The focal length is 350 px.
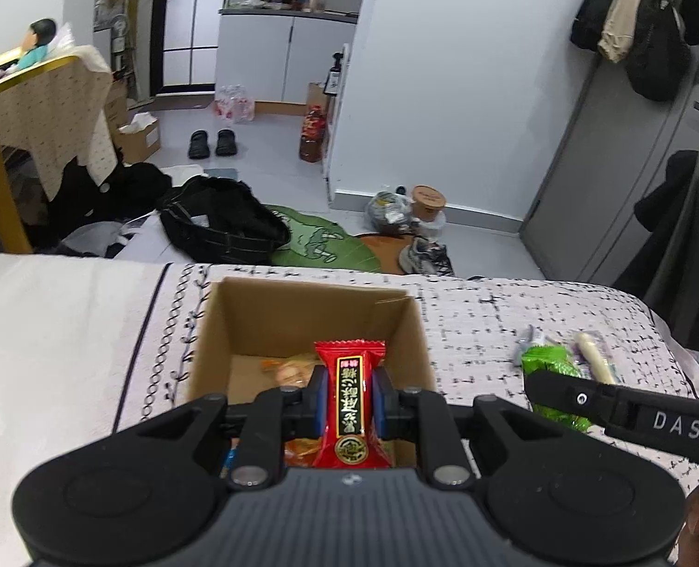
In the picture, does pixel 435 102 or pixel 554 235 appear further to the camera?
pixel 554 235

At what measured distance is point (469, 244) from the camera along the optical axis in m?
1.408

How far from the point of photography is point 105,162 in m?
0.694

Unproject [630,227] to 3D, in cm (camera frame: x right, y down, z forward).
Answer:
(97.9, -20.3, 89.8)

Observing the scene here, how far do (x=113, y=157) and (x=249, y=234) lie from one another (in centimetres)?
47.0

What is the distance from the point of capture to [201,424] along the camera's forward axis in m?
0.077

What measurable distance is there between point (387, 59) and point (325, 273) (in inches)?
40.04

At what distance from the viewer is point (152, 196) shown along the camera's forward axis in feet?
3.631

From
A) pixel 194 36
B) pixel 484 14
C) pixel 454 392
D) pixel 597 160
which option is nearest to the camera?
pixel 454 392

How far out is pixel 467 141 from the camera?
1.258m

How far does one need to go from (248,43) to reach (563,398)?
2479 mm

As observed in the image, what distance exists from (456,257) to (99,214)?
1.368 meters

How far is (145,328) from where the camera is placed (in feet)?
1.028

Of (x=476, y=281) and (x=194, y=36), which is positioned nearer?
(x=476, y=281)

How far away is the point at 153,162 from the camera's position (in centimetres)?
147.9

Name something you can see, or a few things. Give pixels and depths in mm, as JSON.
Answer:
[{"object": "open cardboard box", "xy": [308, 308], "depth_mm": 274}, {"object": "red snack packet", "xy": [350, 401], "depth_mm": 128}]

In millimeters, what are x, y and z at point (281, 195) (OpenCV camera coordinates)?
(-287, -375, 1409)

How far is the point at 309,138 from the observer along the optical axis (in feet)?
5.156
